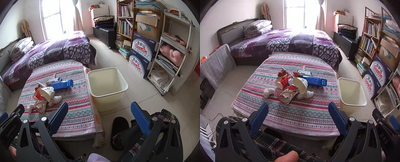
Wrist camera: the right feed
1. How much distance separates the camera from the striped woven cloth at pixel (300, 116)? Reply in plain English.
It's 31.7 centimeters away.
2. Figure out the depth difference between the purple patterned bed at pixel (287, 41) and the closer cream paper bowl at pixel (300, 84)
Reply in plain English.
It's 43.1 centimeters farther away.
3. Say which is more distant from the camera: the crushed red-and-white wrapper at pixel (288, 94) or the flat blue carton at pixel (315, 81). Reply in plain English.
The flat blue carton is further.
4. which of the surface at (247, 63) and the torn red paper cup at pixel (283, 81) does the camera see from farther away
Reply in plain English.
Farther: the surface at (247, 63)
